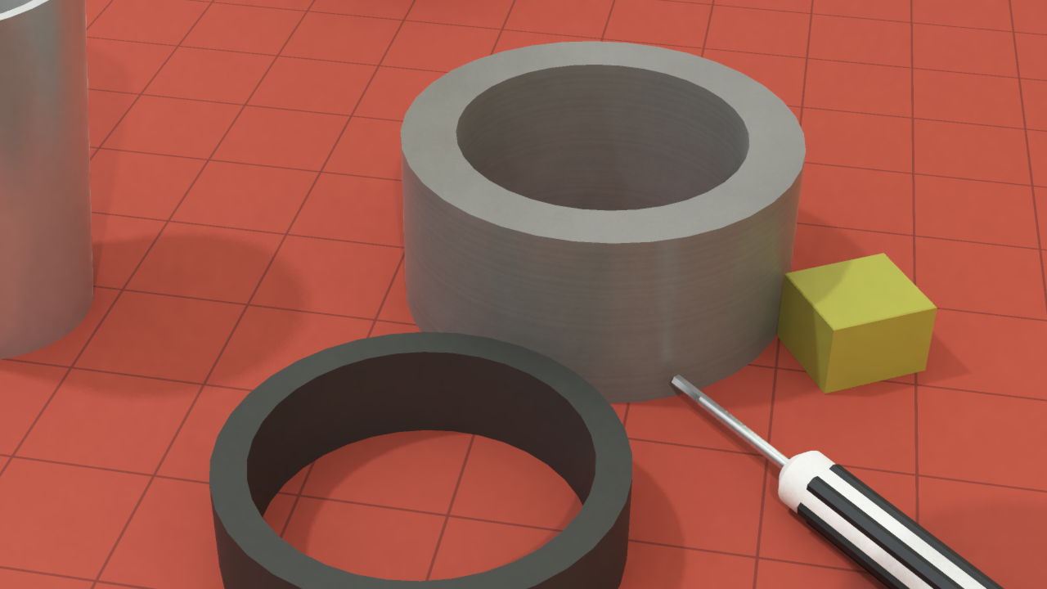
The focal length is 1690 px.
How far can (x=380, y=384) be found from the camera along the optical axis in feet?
1.320

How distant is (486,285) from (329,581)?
10.1cm

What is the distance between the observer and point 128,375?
0.430 meters

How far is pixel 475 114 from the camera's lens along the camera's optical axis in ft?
1.494

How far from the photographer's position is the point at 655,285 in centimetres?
40.3

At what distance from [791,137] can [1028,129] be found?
0.455 ft

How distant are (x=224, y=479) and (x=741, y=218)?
0.449 feet

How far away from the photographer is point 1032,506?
393 mm

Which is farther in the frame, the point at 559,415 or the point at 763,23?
the point at 763,23

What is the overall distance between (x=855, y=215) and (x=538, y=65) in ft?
0.346

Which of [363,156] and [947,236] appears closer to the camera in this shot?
[947,236]

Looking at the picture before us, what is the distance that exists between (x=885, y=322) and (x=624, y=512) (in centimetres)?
10.0

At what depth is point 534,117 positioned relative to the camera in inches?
18.64

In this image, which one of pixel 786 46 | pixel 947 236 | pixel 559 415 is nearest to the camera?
pixel 559 415

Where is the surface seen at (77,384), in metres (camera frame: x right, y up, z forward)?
(-0.113, -0.023, 0.426)

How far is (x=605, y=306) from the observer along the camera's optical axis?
1.330ft

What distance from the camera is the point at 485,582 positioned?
337 mm

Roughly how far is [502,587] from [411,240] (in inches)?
4.92

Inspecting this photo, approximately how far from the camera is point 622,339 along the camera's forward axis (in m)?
0.411

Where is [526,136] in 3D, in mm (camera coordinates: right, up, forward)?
(1, 45, 476)

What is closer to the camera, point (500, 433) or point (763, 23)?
point (500, 433)

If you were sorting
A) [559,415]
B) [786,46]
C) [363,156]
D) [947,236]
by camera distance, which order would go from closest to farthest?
[559,415], [947,236], [363,156], [786,46]

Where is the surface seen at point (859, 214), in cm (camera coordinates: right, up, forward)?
(9.9, 2.3, 49.7)
